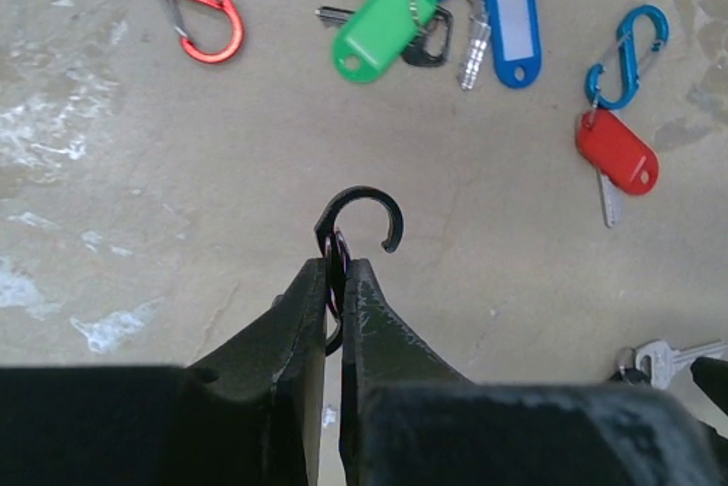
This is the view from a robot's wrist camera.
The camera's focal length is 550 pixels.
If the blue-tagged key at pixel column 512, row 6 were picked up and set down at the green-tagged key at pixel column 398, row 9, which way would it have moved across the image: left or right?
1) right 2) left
2) left
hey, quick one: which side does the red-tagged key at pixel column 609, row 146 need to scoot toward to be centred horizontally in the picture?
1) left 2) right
1) left
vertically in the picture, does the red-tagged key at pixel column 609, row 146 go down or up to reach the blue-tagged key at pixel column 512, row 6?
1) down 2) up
2) up
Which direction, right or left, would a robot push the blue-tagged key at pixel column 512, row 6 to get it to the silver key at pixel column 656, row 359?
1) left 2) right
2) right
